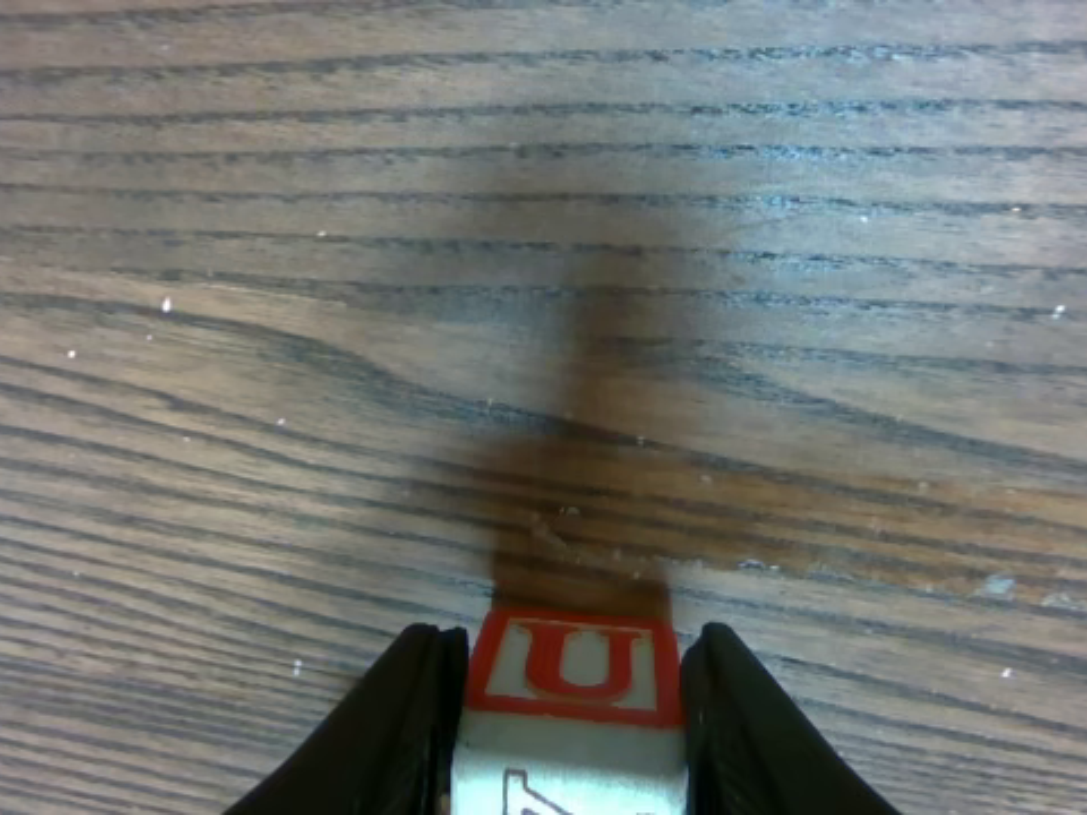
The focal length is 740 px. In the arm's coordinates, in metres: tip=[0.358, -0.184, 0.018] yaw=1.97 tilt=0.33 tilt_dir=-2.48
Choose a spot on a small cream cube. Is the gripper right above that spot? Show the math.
Small cream cube: pixel (574, 664)
Where the gripper would land: (540, 669)
Error right in the image: about 0.004 m
Error up in the image: about 0.000 m
Image right, in the arm's axes = (cos(yaw), sin(yaw)) = (cos(1.97), sin(1.97)) = (-0.389, 0.921)
Image up, in the arm's axes = (-sin(yaw), cos(yaw)) = (-0.921, -0.389)
Move = error right * image right + error up * image up = 0.004 * (-0.389, 0.921) + 0.000 * (-0.921, -0.389) = (-0.002, 0.004) m
New position = tip + move = (0.358, -0.184) + (-0.002, 0.004) = (0.356, -0.180) m
Length of the move = sqrt((-0.002)^2 + 0.004^2) = 0.004 m
Lined up (within 0.02 m)? 0.004 < 0.02, so yes
